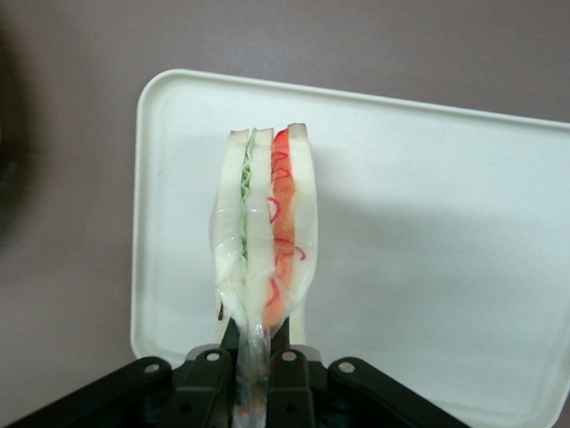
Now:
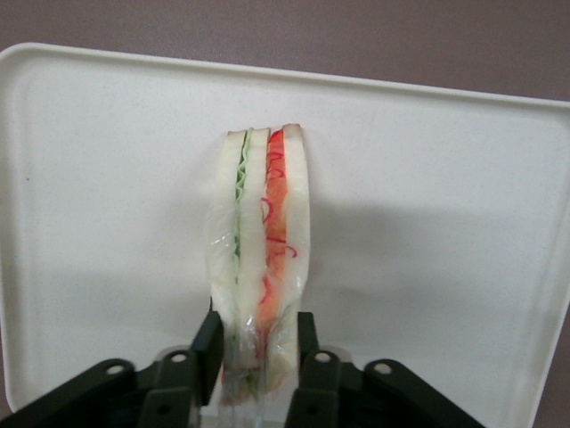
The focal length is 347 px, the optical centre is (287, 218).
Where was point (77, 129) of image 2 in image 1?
[202, 135]
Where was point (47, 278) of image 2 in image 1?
[165, 250]
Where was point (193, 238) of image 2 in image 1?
hidden
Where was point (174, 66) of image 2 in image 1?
[283, 90]
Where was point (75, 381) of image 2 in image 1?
on the gripper
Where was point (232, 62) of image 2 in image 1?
[330, 89]
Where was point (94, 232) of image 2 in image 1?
[205, 217]
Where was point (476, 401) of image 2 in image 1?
[509, 388]
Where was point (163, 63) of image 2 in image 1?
[275, 87]
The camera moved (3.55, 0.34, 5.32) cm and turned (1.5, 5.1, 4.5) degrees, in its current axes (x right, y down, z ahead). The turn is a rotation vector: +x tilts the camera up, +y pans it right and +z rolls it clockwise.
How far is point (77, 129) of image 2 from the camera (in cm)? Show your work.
Same point in image 1: (202, 135)
Lens distortion: small
Without the rotation = (202, 135) rotated by (-1.5, -5.1, -4.5) degrees = (163, 151)
Disparity in x = 163 − 77 = 86 px
Pixels from centre = 163 − 287 = -124 px
Depth = (focal length × move right − pixels from centre × move ahead) ÷ disparity = (347 × 3.55 − (-124) × 5.32) ÷ 86 = (1231.85 − (-659.68)) ÷ 86 = 1891.53 ÷ 86 = 22.0 cm
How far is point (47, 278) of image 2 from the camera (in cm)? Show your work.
Same point in image 1: (165, 250)
Lens distortion: small
Without the rotation = (165, 250) rotated by (-1.5, -5.1, -4.5) degrees = (132, 272)
Disparity in x = 132 − 47 = 85 px
Pixels from centre = 132 − 287 = -155 px
Depth = (focal length × move right − pixels from centre × move ahead) ÷ disparity = (347 × 3.55 − (-155) × 5.32) ÷ 85 = (1231.85 − (-824.6)) ÷ 85 = 2056.45 ÷ 85 = 24.2 cm
